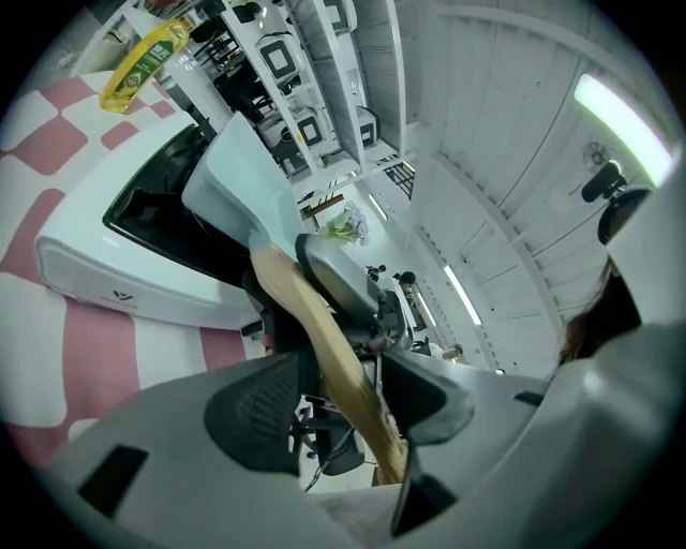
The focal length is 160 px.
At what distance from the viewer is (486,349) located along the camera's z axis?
8.774 feet

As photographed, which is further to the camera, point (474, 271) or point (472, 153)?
point (474, 271)

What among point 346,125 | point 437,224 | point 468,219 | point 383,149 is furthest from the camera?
point 437,224

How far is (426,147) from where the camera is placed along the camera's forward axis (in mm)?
1771

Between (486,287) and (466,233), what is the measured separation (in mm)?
1032

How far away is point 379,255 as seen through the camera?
4.682 meters

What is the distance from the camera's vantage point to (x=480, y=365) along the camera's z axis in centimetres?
308.6

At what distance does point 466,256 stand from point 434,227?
0.979 m

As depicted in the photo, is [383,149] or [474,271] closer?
[383,149]

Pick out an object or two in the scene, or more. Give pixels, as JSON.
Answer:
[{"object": "smooth wooden handle", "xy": [324, 338]}]

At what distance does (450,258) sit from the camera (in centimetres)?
310.5

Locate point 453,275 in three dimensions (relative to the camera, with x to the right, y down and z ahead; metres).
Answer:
(2.004, 0.016, 2.562)

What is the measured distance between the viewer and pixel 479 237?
202.9 centimetres

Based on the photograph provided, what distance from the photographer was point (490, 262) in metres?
1.997

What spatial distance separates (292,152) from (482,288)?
3.627 meters

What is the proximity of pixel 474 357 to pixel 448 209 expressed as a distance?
384.3 centimetres

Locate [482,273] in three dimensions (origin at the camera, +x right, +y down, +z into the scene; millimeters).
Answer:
(2427, -3, 2272)

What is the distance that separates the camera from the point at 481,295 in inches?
97.97
